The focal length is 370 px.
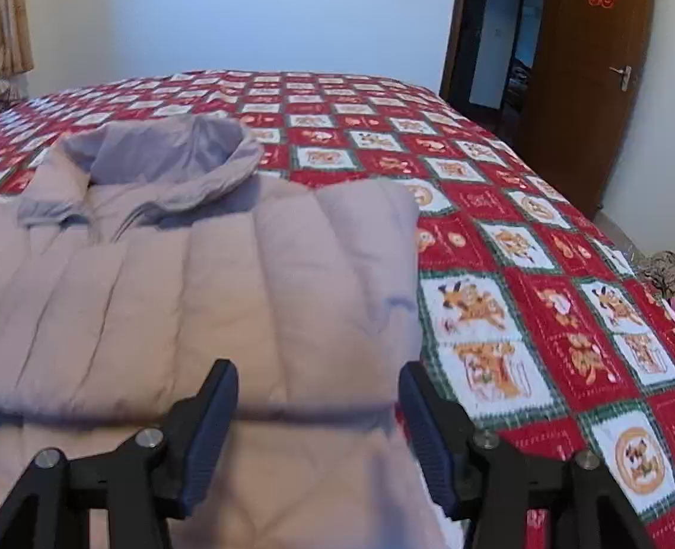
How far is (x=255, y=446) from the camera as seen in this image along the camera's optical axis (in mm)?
133

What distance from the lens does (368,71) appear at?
1.919 meters

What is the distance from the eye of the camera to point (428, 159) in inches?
20.88

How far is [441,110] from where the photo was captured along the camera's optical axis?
0.821m

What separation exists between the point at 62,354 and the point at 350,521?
164 millimetres

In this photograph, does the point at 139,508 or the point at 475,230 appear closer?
the point at 139,508

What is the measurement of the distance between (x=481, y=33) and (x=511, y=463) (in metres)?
4.290

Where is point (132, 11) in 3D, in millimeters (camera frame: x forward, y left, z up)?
(1394, 1112, 1484)

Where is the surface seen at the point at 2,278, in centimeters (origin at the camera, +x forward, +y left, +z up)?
(20.0, 26.9, -0.2)

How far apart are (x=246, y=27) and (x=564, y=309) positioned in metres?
2.065

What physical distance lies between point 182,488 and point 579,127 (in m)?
2.519

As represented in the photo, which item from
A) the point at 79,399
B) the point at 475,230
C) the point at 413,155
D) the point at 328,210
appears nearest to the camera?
the point at 79,399

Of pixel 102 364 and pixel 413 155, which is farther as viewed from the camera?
pixel 413 155

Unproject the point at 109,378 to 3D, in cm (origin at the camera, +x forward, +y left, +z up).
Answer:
(14.6, 11.0, -5.1)

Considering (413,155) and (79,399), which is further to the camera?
(413,155)

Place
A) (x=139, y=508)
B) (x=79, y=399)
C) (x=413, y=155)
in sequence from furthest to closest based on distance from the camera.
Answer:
(x=413, y=155) → (x=79, y=399) → (x=139, y=508)

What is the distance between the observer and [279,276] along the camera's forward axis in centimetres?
19.1

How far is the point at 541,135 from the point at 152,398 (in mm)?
2773

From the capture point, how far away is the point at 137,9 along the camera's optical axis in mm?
1400

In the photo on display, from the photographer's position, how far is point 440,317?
0.271 metres

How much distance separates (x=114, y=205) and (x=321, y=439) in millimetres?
305

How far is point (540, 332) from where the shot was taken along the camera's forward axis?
0.262 metres

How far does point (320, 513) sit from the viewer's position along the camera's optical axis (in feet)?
0.377
